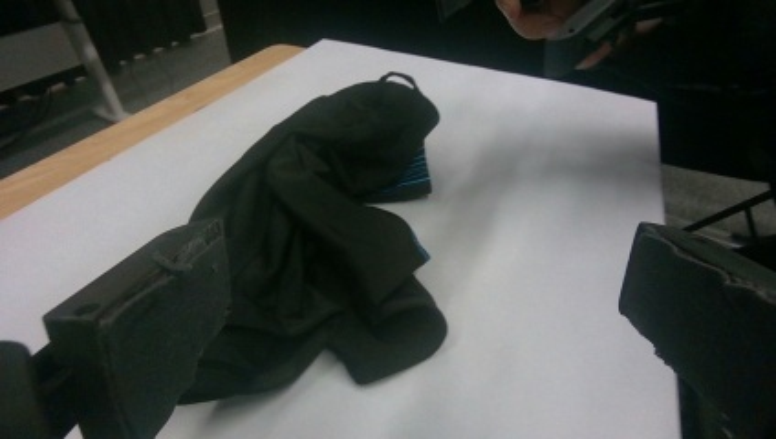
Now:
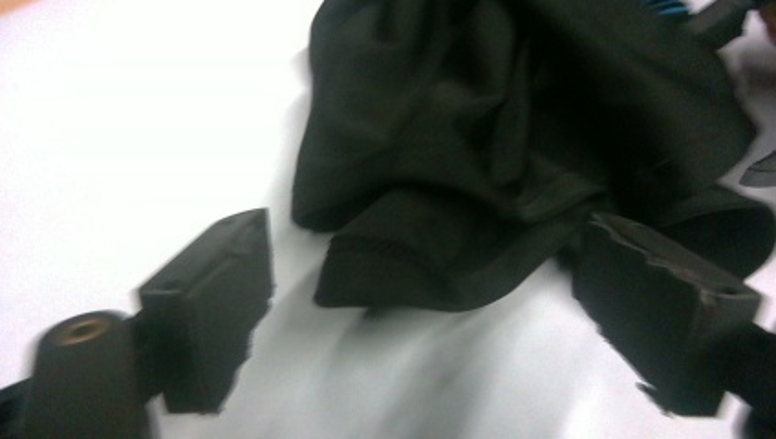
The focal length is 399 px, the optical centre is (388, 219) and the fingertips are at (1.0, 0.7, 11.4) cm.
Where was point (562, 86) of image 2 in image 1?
[320, 253]
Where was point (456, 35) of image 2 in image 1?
[262, 233]
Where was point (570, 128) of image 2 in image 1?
[329, 274]
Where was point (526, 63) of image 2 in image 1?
[299, 243]
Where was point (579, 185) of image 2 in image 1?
[327, 308]
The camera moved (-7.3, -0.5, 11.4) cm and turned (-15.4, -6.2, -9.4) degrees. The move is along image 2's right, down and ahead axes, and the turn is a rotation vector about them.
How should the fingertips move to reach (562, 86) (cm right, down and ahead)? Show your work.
Match in image 1: (320, 253)
Lens distortion: small
Without the rotation = (320, 253) rotated by (15.4, 6.2, 9.4) degrees = (367, 137)
Parallax in x = 367 − 562 = -195 px
Pixels from centre = 367 − 388 = -21 px
Depth = (focal length × move right − pixels from centre × move ahead) ÷ parallax = (399 × (-7.3) − (-21) × 11.4) ÷ (-195) = (-2912.7 − (-239.4)) ÷ (-195) = -2673.3 ÷ (-195) = 13.7 cm
Right of the camera = (x − centre x) × depth ÷ focal length = (562 − 388) × 13.7 ÷ 399 = 6.0 cm
Down from the camera = (y − centre y) × depth ÷ focal length = (86 − 219) × 13.7 ÷ 399 = -4.6 cm
Offset = (right, down, depth) − fingertips = (6.0, -4.6, 13.7) − (1.0, 0.7, 11.4) = (5.0, -5.3, 2.3) cm
Would the fingertips close on that exact spot? no
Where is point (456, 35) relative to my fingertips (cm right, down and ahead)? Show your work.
Match in image 1: (262, 233)
Lens distortion: small
Without the rotation = (262, 233) rotated by (15.4, 6.2, 9.4) degrees = (313, 108)
Parallax in x = 313 − 456 = -143 px
Pixels from centre = 313 − 388 = -75 px
Depth = (focal length × move right − pixels from centre × move ahead) ÷ parallax = (399 × (-7.3) − (-75) × 11.4) ÷ (-143) = (-2912.7 − (-855)) ÷ (-143) = -2057.7 ÷ (-143) = 14.4 cm
Right of the camera = (x − centre x) × depth ÷ focal length = (456 − 388) × 14.4 ÷ 399 = 2.5 cm
Down from the camera = (y − centre y) × depth ÷ focal length = (35 − 219) × 14.4 ÷ 399 = -6.6 cm
Offset = (right, down, depth) − fingertips = (2.5, -6.6, 14.4) − (1.0, 0.7, 11.4) = (1.5, -7.3, 3.0) cm
Would the fingertips close on that exact spot? no
